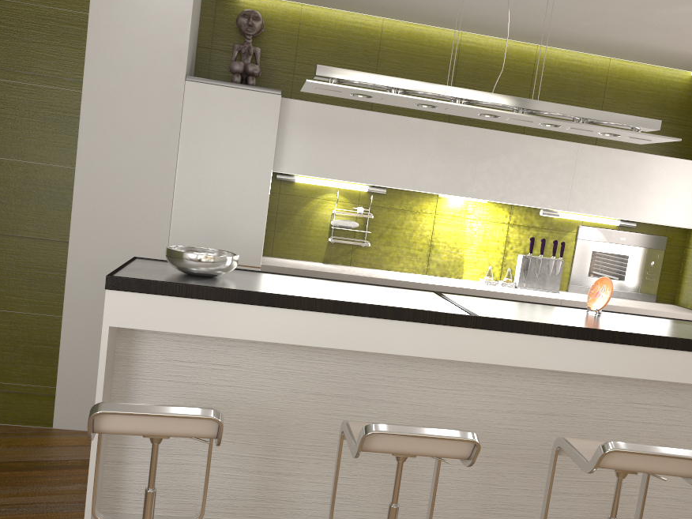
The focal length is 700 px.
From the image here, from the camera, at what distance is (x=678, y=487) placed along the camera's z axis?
131 inches

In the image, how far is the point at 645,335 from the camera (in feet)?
9.81

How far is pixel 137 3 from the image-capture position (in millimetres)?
3833

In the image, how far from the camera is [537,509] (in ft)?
10.6

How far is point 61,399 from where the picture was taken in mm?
4016

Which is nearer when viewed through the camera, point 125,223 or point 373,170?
point 125,223

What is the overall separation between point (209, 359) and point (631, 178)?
118 inches

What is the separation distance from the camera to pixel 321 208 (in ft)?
15.0

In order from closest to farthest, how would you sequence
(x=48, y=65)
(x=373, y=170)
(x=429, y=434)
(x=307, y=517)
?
(x=429, y=434), (x=307, y=517), (x=48, y=65), (x=373, y=170)

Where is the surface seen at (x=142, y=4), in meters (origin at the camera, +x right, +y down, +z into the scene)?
(-1.10, -1.38, 3.84)

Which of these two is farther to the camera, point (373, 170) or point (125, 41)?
point (373, 170)

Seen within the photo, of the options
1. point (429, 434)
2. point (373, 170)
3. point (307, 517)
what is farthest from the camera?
point (373, 170)

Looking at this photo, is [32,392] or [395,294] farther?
[32,392]

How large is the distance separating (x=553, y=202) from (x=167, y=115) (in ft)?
7.86

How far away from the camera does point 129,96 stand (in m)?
3.88

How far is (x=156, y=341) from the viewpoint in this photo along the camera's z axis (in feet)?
9.57

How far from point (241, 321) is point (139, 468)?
83 cm

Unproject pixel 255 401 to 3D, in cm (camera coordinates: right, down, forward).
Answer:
(-39, 61, 301)

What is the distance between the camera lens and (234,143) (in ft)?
13.1

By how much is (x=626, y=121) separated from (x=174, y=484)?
8.42 ft

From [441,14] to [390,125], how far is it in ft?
2.30

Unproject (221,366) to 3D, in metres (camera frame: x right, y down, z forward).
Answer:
(-0.53, 0.46, 2.97)

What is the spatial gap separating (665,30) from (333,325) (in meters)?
2.57
